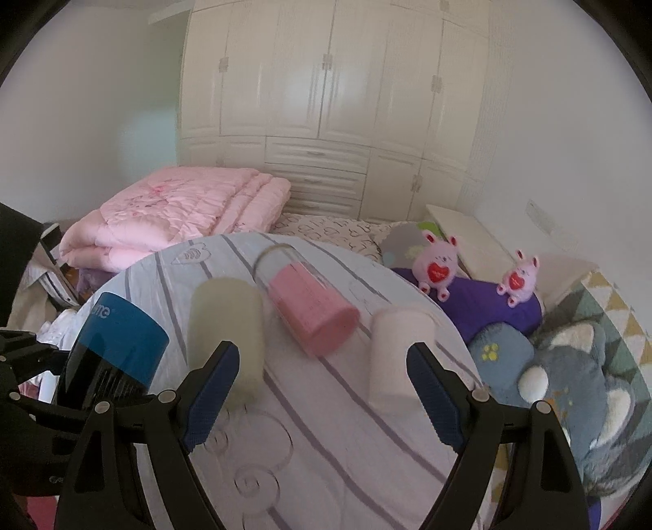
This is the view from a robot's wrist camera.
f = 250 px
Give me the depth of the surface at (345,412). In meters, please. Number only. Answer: 0.205
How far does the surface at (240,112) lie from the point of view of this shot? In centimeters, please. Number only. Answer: 151.5
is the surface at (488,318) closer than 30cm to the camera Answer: no
